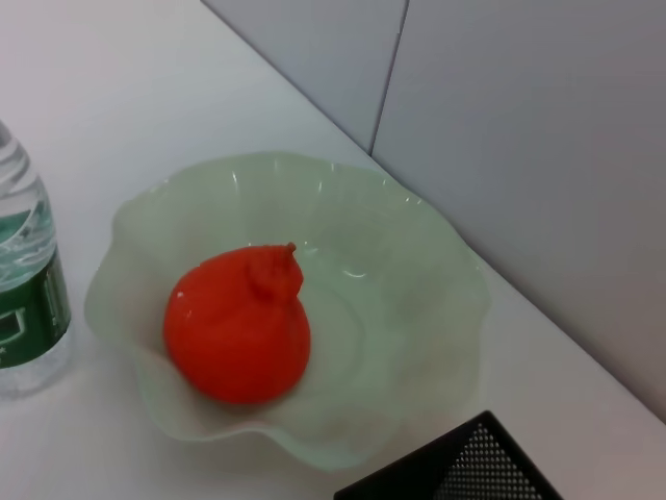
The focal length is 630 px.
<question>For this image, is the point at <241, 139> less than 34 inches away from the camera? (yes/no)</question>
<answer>Yes</answer>
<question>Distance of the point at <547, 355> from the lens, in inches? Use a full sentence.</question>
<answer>From the lens, the point at <547, 355> is about 16.5 inches away.</answer>
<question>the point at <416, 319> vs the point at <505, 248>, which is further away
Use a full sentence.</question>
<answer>Comparing the point at <416, 319> with the point at <505, 248>, the object at greater depth is the point at <505, 248>.</answer>
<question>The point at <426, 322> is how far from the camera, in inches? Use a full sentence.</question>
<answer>The distance from the camera to the point at <426, 322> is 15.4 inches.</answer>
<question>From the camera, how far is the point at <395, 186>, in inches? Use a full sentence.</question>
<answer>The depth of the point at <395, 186> is 16.8 inches.</answer>
